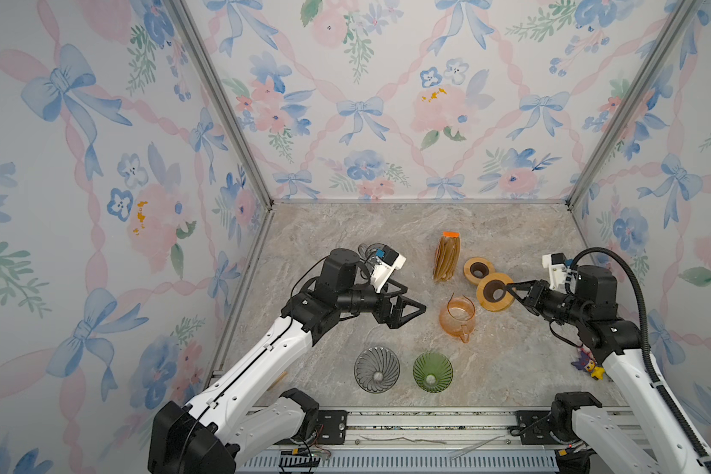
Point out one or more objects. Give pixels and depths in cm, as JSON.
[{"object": "orange glass carafe", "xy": [455, 321], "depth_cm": 95.2}, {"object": "green glass dripper", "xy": [432, 372], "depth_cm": 82.1}, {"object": "aluminium mounting rail", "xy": [339, 430], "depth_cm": 74.8}, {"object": "grey glass dripper", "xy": [377, 369], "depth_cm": 82.3}]
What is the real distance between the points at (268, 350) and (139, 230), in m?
0.410
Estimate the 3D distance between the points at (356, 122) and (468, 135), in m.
0.374
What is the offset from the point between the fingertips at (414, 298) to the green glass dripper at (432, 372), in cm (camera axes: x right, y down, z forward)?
5.0, 21.4, 10.7
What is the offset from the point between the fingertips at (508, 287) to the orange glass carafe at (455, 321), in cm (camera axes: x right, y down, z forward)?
-10.0, 13.0, 17.6
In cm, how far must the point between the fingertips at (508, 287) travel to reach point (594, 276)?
21.8
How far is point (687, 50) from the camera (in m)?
0.788
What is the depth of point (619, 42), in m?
0.851
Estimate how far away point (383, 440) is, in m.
0.741
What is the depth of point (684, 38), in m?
0.801
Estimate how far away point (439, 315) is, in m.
0.939
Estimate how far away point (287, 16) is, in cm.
81.0
